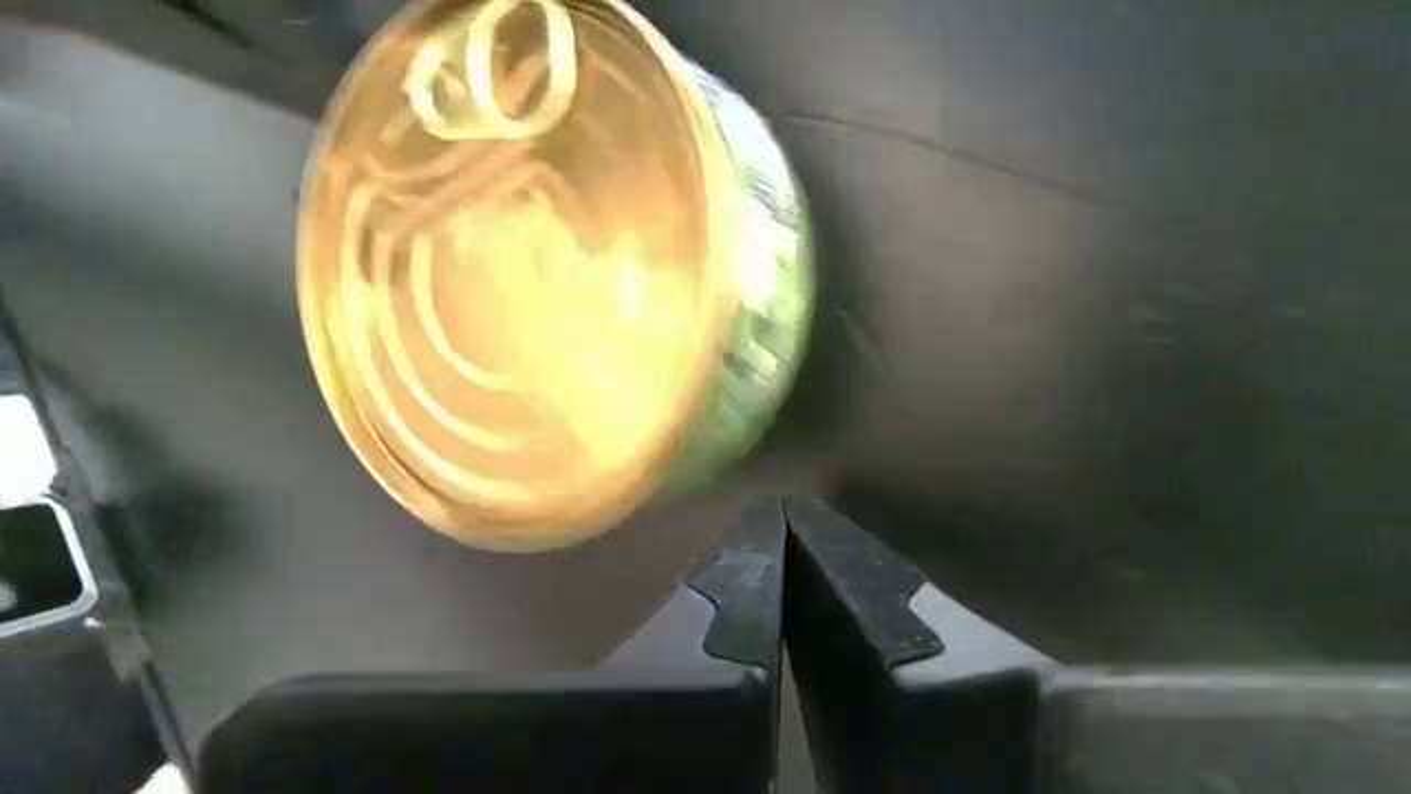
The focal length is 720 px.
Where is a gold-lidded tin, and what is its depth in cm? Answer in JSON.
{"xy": [556, 256], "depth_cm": 10.8}
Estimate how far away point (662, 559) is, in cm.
13.8
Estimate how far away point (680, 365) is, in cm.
9.9
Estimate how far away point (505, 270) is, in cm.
11.2
